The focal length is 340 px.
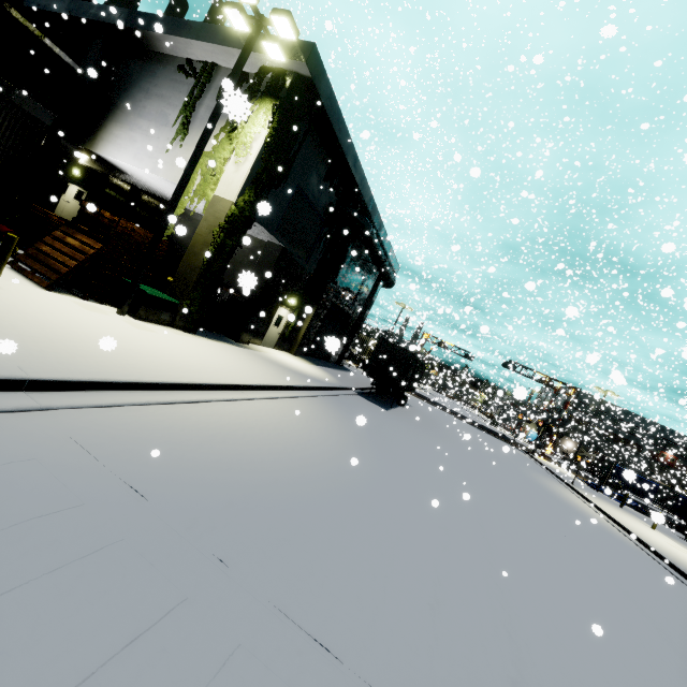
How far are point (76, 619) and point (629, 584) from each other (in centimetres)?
1251

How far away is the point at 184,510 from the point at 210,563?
2.55 feet

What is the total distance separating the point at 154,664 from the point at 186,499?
188 cm

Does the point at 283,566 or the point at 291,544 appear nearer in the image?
the point at 283,566

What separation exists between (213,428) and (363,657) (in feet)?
14.1

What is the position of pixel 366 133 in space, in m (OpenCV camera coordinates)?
(0.41, -3.72, 6.08)

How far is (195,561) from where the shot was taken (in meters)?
3.28

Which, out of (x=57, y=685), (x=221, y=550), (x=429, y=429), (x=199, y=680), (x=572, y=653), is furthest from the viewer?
(x=429, y=429)

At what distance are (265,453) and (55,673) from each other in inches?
171

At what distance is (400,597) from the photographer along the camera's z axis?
164 inches

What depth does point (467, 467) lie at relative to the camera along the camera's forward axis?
14.4 m

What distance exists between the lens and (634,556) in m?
12.9

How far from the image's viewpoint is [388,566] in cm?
471

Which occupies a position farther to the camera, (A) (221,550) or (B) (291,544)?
(B) (291,544)

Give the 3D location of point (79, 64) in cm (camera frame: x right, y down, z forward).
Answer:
(-1239, -1310, 1616)

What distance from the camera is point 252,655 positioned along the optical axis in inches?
105

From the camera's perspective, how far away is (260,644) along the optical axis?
277cm

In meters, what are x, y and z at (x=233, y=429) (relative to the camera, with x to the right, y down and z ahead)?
(-2.15, 1.69, 6.70)

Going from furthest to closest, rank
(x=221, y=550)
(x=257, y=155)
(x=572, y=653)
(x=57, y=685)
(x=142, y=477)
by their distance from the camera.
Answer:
(x=257, y=155) → (x=572, y=653) → (x=142, y=477) → (x=221, y=550) → (x=57, y=685)

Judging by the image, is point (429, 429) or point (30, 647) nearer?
point (30, 647)

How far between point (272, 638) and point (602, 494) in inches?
1500

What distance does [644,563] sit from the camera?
41.4 feet

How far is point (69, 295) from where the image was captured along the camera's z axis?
10.4 m
